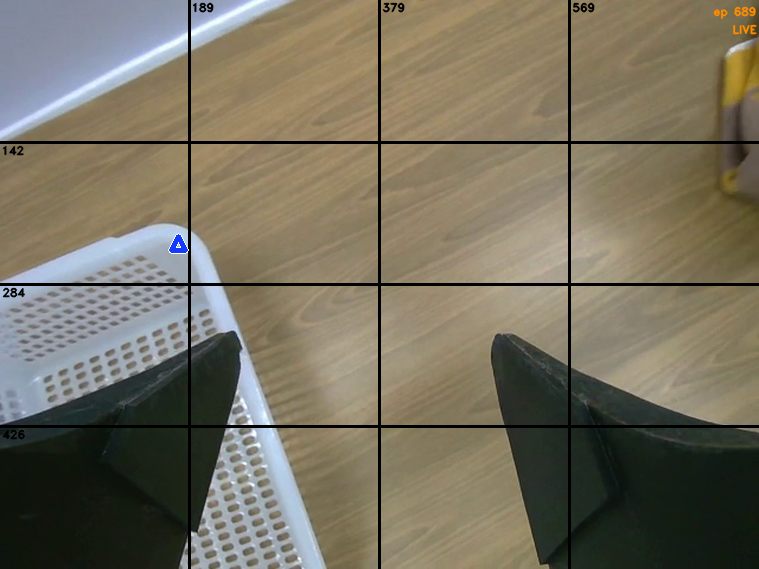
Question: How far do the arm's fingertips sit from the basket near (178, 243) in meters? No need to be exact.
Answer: 0.24

